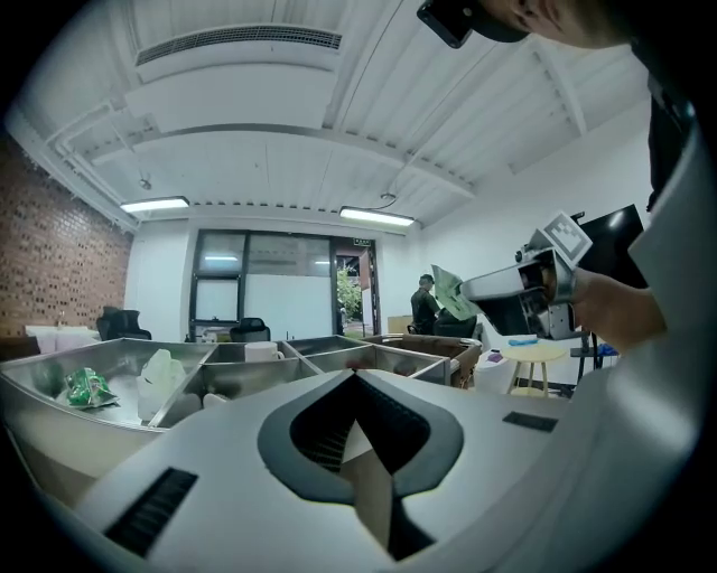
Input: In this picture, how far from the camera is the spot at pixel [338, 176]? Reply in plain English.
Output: Roughly 2.14 m from the viewpoint.
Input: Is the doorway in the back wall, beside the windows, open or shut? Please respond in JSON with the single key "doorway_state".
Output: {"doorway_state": "open"}
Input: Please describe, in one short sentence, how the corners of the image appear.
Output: The corners of the image are dark, as is typical of a wide fisheye lens.
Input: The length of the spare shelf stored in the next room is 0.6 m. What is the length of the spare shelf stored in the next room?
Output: 0.6 m
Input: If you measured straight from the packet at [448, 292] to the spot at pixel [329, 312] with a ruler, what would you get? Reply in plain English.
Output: Estimated: 3.07 m.
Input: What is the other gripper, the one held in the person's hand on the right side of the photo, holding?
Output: A green packet
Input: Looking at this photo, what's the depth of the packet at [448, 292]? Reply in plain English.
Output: 0.21 m from the camera.
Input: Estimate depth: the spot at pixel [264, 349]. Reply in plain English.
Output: That's 0.36 m.
